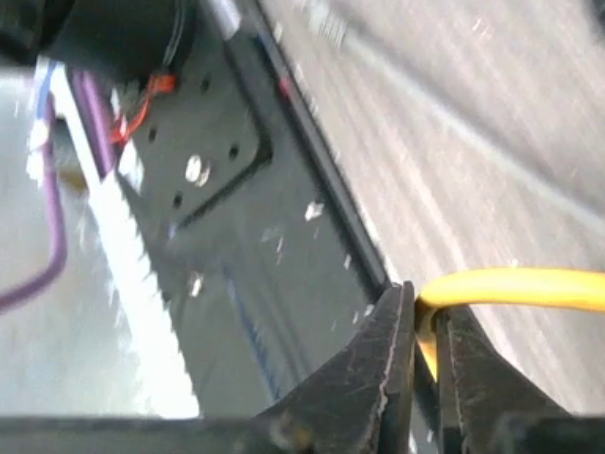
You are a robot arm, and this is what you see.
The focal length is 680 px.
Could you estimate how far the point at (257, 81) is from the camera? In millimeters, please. Roughly 326 millimeters
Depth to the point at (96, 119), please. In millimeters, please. Roughly 394 millimeters
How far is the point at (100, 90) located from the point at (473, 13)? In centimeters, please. Roughly 21.7 centimeters
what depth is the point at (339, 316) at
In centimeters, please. Roughly 28.5 centimeters
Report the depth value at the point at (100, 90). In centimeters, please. Roughly 39.2 centimeters
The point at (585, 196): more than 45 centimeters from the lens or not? Nope
